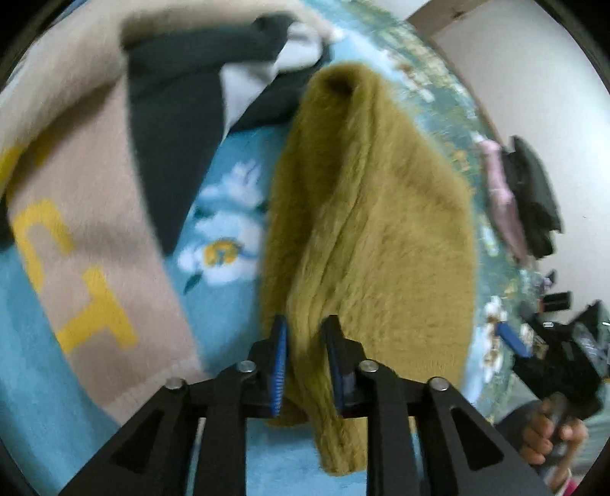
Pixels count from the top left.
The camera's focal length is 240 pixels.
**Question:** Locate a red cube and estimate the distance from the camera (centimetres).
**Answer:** No red cube in view.

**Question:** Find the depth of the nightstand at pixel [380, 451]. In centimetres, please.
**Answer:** No nightstand in view.

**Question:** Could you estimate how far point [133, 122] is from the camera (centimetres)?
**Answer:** About 9.0 cm.

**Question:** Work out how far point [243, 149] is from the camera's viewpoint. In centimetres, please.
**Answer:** About 16.4 cm.

